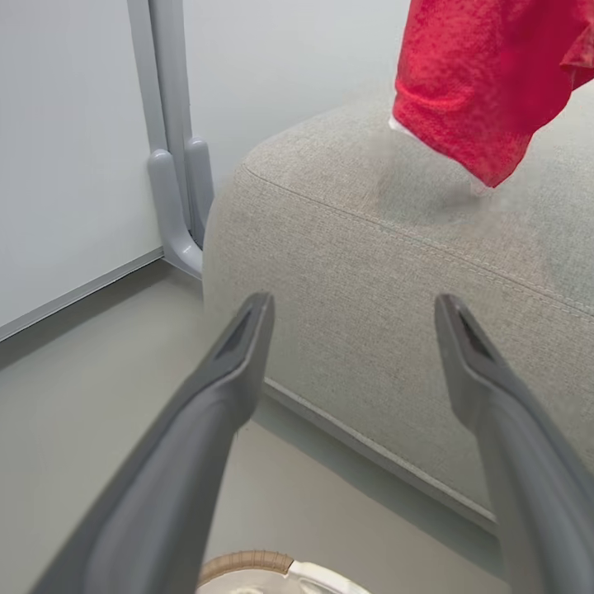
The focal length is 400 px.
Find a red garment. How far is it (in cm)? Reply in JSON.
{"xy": [497, 54], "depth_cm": 27.6}
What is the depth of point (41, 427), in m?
0.505
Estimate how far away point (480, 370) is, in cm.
8.7
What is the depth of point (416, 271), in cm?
31.5
